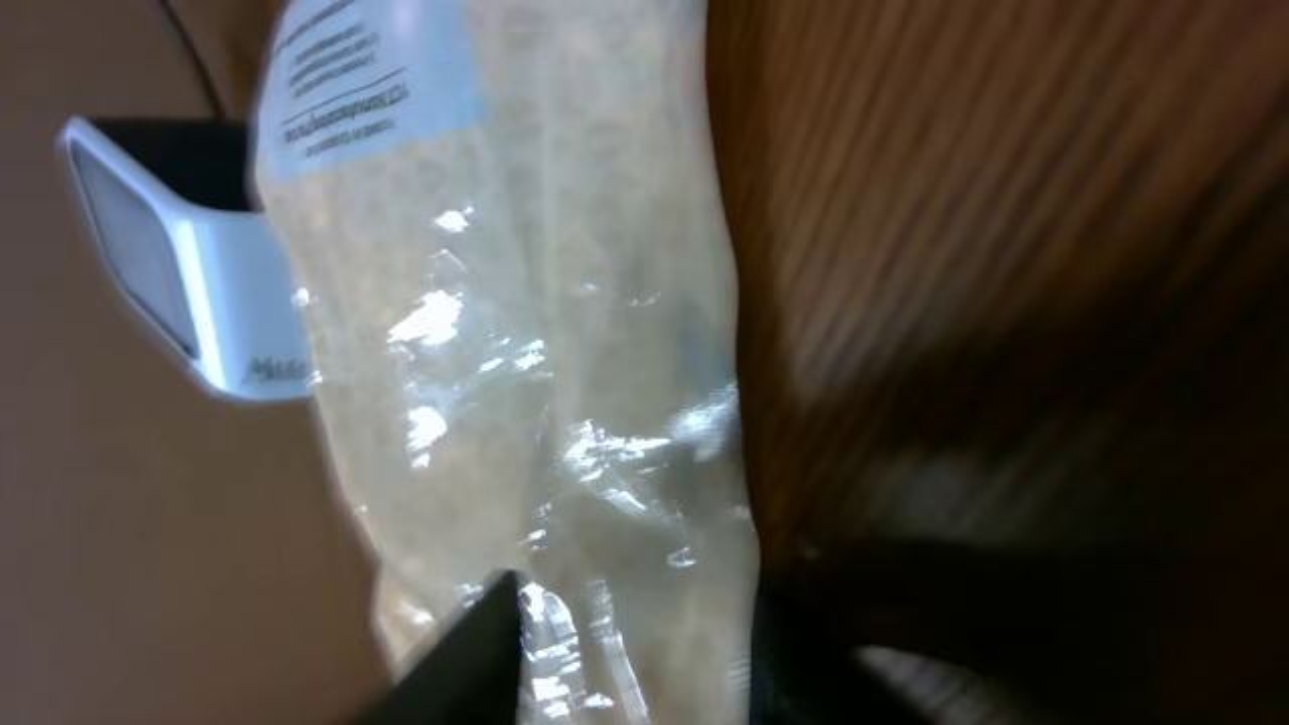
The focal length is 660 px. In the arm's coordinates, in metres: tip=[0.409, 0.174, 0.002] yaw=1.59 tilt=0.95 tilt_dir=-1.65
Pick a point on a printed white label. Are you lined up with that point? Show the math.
Printed white label: at (373, 77)
Spot straight below the gripper: (654, 592)
Error right in the picture ≈ -0.078 m
Error up in the picture ≈ 0.075 m
Picture right, in the arm's axes = (cos(yaw), sin(yaw)) = (cos(1.59), sin(1.59)) = (-0.019, 1.000)
Picture up, in the arm's axes = (-sin(yaw), cos(yaw)) = (-1.000, -0.019)
Move = error right × picture right + error up × picture up = -0.078 × (-0.019, 1.000) + 0.075 × (-1.000, -0.019) = (-0.074, -0.079) m
Target = tip + move = (0.409, 0.174) + (-0.074, -0.079) = (0.335, 0.095) m
Length of the move = √((-0.074)² + (-0.079)²) = 0.108 m
Lined up (within 0.02 m)? 0.108 ≥ 0.02, so no
